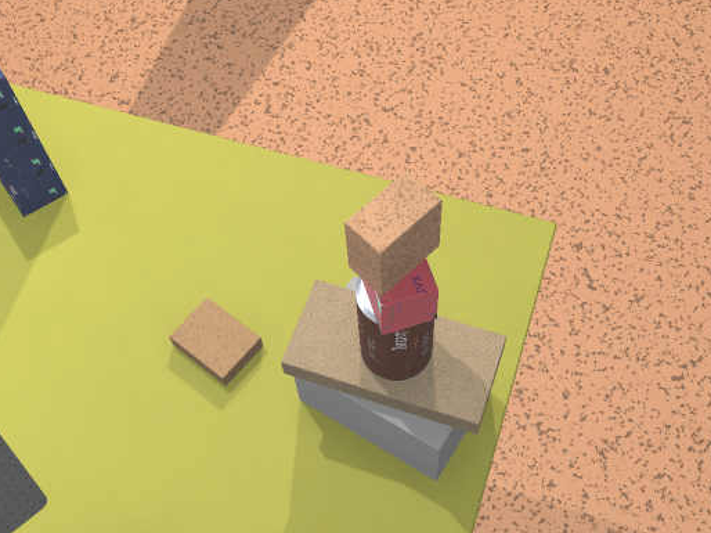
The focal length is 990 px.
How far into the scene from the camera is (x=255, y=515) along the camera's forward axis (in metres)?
0.97

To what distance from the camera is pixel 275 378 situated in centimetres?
103.7

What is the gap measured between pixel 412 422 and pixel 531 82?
1.44 metres

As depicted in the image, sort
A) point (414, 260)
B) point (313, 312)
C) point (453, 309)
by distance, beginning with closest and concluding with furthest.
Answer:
point (414, 260), point (313, 312), point (453, 309)

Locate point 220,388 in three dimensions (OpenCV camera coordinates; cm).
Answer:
(-14.0, 12.7, 103.5)

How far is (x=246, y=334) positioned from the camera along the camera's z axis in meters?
1.04

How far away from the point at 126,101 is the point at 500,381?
1.44 m

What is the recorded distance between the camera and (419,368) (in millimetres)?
886

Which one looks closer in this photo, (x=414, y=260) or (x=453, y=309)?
(x=414, y=260)

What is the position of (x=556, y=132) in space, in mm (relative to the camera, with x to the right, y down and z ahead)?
(432, -288, 2122)

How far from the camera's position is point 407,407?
89.9cm

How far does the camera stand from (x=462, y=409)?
34.71 inches

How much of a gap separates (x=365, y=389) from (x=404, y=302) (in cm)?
17.4

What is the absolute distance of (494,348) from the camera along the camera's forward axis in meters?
0.91

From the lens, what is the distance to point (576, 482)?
175.6 cm

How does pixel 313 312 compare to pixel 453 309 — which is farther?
pixel 453 309

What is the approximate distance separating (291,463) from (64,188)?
424mm

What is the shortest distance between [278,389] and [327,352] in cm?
13.8

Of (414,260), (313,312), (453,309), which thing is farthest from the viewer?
(453,309)

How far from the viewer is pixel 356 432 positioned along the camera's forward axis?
3.284 ft

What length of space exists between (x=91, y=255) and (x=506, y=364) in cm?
47.6

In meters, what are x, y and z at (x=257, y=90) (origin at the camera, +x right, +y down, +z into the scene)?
(-0.216, -0.390, 2.208)
